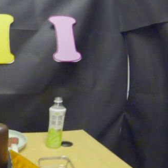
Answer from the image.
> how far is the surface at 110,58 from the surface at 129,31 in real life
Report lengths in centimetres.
~26.7 centimetres
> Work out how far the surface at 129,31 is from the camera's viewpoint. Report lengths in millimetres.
~1047 millimetres
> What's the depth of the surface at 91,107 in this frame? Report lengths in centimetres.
~99.7 centimetres
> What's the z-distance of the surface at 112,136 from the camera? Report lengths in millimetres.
~1076 millimetres
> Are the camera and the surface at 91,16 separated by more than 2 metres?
No
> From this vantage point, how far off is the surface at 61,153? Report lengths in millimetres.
~564 millimetres
